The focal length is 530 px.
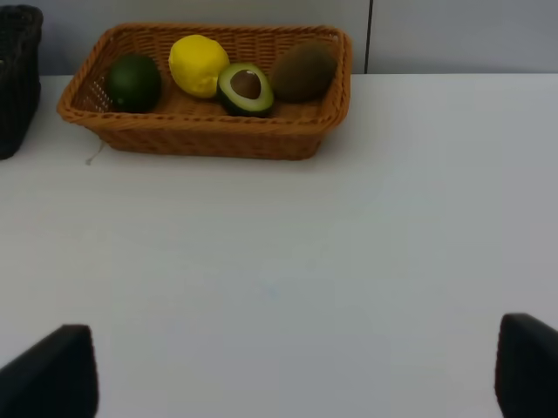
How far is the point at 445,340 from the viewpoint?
412 mm

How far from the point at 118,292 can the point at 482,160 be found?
38.1 centimetres

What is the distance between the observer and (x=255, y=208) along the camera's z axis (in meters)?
0.514

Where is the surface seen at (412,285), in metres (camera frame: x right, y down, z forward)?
(0.111, 0.063, 0.449)

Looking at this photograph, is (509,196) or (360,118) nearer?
(509,196)

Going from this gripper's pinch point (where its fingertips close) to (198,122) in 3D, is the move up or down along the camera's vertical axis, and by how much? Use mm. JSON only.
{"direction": "up", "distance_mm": 114}

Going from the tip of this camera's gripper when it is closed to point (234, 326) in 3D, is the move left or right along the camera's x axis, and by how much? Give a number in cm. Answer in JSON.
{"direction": "left", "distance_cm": 4.0}

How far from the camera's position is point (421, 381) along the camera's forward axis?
1.277 feet

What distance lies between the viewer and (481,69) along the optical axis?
2.200 feet

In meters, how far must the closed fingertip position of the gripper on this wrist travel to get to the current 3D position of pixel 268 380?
0.290

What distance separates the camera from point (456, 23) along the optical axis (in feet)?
2.061

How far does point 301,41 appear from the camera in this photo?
0.632m

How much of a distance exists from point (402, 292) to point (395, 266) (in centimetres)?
2.7

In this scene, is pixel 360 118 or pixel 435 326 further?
pixel 360 118

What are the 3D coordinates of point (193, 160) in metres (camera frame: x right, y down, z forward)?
(-0.092, -0.053, 0.563)

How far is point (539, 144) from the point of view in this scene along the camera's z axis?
569 mm

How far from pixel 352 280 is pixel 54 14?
0.511 meters

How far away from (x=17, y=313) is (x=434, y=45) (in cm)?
53.9

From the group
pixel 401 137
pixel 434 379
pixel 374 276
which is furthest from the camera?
pixel 401 137

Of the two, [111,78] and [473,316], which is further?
[111,78]

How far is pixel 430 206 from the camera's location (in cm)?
51.1

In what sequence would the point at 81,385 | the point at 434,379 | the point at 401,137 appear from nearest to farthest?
the point at 81,385
the point at 434,379
the point at 401,137

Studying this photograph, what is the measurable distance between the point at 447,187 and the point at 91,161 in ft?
1.212

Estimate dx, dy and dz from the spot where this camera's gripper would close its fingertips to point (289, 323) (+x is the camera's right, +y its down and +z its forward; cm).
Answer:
(0.5, 6.1, 30.6)

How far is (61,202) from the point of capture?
1.724ft

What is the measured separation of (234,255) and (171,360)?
0.355ft

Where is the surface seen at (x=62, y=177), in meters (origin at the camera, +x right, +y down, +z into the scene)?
(-0.225, -0.035, 0.551)
